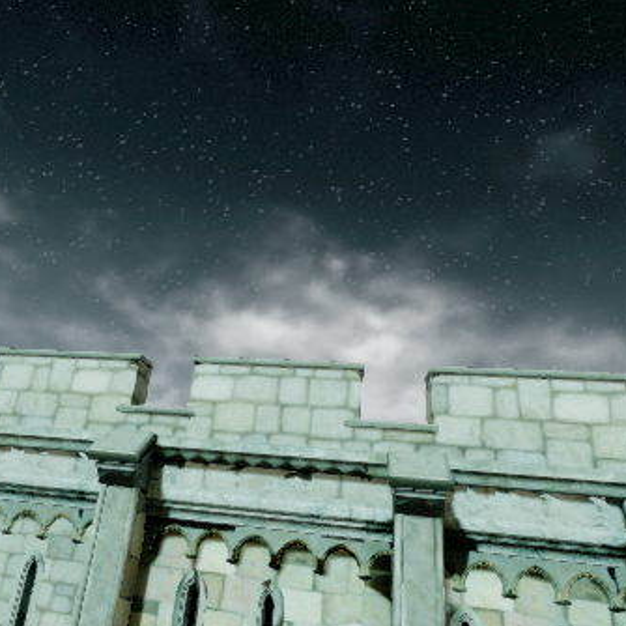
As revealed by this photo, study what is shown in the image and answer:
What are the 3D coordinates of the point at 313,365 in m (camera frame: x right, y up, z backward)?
(-0.05, -0.75, -8.20)

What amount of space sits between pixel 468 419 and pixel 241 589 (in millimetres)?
3507

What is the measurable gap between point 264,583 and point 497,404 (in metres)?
3.64

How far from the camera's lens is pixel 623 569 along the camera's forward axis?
23.0 ft

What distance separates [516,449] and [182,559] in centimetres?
434

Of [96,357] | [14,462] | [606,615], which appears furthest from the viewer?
[96,357]

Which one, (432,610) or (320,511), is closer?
(432,610)

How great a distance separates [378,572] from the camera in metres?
7.13

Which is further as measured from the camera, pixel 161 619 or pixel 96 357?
pixel 96 357

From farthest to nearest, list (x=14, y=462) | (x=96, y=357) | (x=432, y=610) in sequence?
1. (x=96, y=357)
2. (x=14, y=462)
3. (x=432, y=610)

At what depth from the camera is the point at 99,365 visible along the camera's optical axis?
843 centimetres

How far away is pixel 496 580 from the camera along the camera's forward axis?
7053 millimetres

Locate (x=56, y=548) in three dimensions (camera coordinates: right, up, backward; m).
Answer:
(-3.43, -3.18, -7.36)

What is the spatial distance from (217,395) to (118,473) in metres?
1.72

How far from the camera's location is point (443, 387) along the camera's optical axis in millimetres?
7973

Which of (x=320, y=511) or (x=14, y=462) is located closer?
(x=320, y=511)

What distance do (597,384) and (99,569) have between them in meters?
6.46

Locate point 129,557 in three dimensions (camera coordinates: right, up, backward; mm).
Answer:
(-2282, -3064, -6951)

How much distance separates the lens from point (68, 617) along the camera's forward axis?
695 centimetres

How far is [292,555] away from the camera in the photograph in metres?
7.25

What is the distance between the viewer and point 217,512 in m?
7.40

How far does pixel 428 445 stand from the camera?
7.61m

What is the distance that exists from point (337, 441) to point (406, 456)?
37.9 inches
